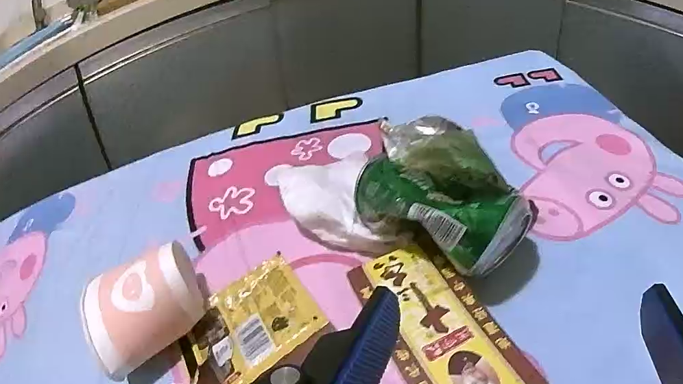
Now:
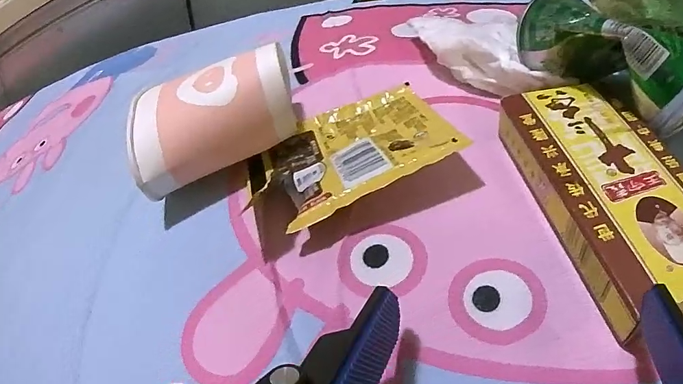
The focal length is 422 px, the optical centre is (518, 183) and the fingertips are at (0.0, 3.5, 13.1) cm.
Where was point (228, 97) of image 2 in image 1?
[149, 304]
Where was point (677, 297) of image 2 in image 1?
out of view
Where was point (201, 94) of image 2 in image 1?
[130, 302]
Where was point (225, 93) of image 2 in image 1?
[147, 300]
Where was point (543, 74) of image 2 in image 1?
[379, 238]
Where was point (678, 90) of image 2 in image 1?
[486, 244]
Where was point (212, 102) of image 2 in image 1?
[140, 308]
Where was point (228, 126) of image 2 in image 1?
[155, 325]
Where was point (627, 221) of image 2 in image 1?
[441, 376]
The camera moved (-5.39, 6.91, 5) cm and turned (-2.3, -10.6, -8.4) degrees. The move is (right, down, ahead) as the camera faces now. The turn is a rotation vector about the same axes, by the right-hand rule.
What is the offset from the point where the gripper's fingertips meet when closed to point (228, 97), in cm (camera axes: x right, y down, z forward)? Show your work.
Match in image 1: (149, 304)
Lens distortion: too large to triangulate
Depth ≈ 15.2 cm
Right of the camera ≈ -12.9 cm
Down from the camera ≈ -3.8 cm
From the fingertips = (right, down, depth) − fingertips = (-12.9, -3.8, 15.2) − (0.0, 3.5, 13.1) = (-12.9, -7.3, 2.1) cm
Would closing now pinch that exact spot? no
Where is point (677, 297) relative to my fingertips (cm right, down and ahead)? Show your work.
Match in image 1: out of view, so can't triangulate
Depth ≈ 12.5 cm
Right of the camera ≈ 5.1 cm
Down from the camera ≈ 3.6 cm
From the fingertips = (right, down, depth) − fingertips = (5.1, 3.6, 12.5) − (0.0, 3.5, 13.1) = (5.1, 0.1, -0.6) cm
Would closing now pinch that exact spot? no
